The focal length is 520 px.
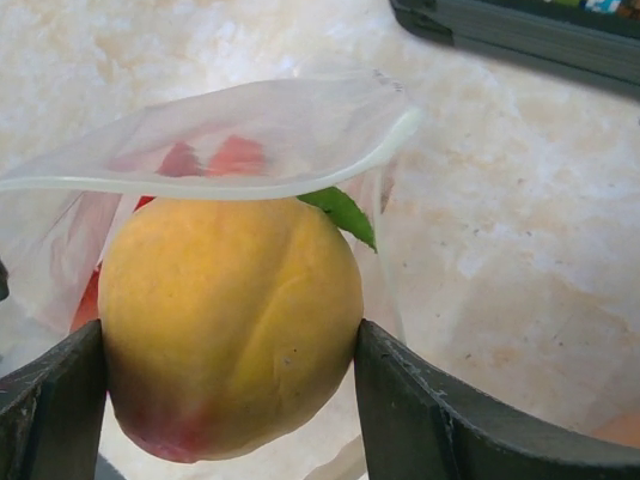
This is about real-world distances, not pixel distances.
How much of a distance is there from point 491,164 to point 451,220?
0.04 metres

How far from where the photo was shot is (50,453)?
90mm

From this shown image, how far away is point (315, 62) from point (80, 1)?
0.24 meters

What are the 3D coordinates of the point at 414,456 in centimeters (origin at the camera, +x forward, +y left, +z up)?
(10.1, -1.8, -4.2)

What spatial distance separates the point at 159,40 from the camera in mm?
415

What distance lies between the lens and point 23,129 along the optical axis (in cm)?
43.5

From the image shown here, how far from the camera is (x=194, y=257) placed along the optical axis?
0.385 ft

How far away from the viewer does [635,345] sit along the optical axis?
0.29 m

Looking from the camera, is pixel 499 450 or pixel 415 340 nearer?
pixel 499 450

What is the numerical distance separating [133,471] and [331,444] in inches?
5.70

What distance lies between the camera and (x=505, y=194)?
324 mm

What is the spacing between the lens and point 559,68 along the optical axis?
32.1 centimetres

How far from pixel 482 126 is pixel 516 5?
69 millimetres

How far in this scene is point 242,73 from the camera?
0.39 metres

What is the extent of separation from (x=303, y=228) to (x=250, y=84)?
276 millimetres

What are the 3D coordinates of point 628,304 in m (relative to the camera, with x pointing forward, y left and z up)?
(0.296, -0.162, -0.035)

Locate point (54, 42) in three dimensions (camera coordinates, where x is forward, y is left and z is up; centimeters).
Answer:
(44.7, 24.1, 18.0)

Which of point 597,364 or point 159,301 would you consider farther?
point 597,364

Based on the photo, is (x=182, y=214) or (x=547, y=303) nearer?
(x=182, y=214)

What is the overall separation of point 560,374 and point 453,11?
0.21 meters

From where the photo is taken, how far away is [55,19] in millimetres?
453

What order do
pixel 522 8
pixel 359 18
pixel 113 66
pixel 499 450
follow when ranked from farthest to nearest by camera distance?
1. pixel 113 66
2. pixel 359 18
3. pixel 522 8
4. pixel 499 450

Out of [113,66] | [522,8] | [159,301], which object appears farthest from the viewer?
[113,66]
